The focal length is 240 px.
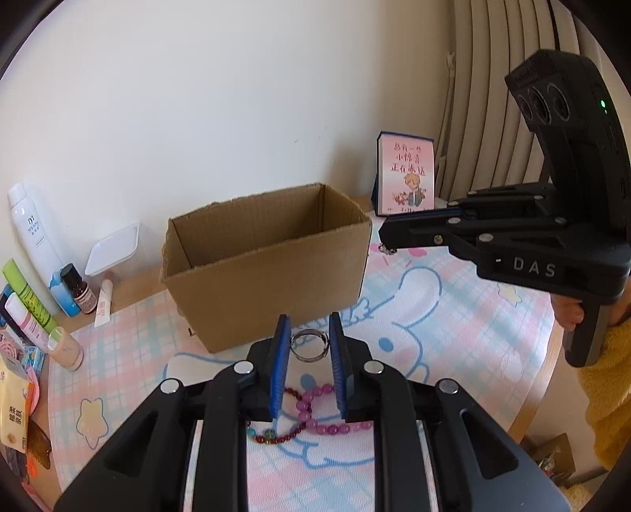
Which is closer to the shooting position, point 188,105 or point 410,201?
point 188,105

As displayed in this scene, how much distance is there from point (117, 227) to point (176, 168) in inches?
5.33

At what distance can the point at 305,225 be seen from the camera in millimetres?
289

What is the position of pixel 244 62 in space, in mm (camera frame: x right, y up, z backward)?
(-101, 304, -260)

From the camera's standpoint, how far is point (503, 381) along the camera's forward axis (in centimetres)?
18.3

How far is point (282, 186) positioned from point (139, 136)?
267mm

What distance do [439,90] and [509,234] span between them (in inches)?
26.28

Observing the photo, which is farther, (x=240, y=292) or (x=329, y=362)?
(x=329, y=362)

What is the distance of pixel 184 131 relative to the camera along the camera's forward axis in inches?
11.02

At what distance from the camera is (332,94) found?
0.363 meters

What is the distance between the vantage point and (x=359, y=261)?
0.227 metres

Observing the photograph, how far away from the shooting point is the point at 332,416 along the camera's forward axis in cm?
18.2

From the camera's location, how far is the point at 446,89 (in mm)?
479

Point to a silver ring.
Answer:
(310, 345)

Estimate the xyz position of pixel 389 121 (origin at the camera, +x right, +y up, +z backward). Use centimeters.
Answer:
(17.6, 32.4, -45.9)

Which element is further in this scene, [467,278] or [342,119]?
[342,119]

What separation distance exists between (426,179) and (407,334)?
285 millimetres

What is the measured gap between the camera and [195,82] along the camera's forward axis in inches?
9.59
